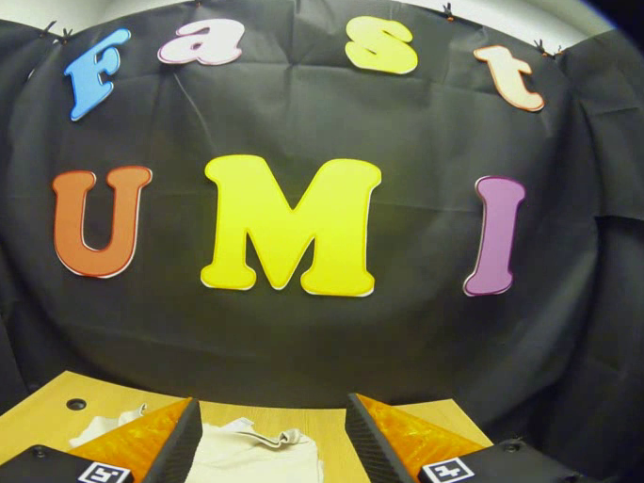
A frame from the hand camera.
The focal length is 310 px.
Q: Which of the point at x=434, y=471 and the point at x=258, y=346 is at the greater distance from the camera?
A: It's the point at x=258, y=346.
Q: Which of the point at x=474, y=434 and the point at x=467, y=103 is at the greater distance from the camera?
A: It's the point at x=467, y=103.
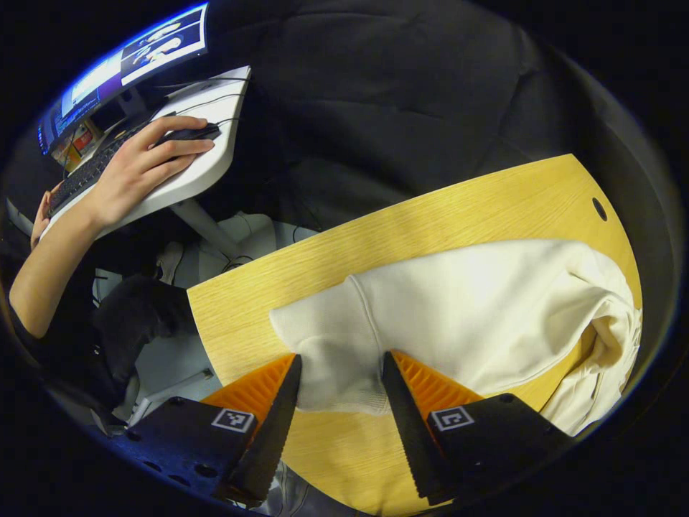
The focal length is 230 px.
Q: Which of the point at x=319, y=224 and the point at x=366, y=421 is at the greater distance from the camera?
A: It's the point at x=319, y=224.
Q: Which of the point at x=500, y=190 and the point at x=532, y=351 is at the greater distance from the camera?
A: It's the point at x=500, y=190.
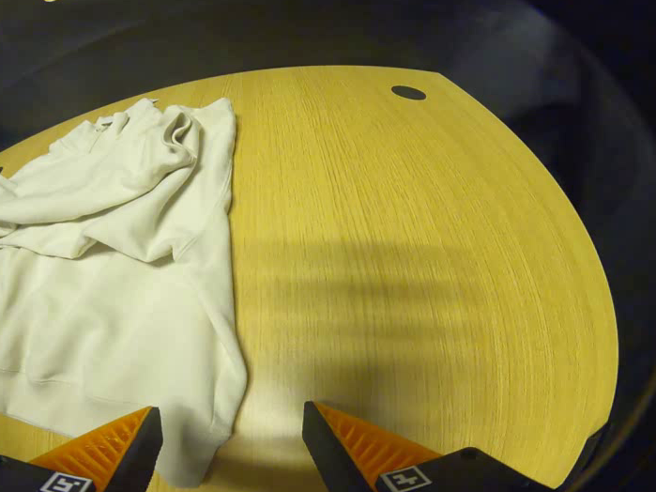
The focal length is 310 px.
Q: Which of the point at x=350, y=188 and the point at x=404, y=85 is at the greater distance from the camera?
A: It's the point at x=404, y=85.
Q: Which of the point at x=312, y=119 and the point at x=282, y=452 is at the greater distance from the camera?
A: It's the point at x=312, y=119.
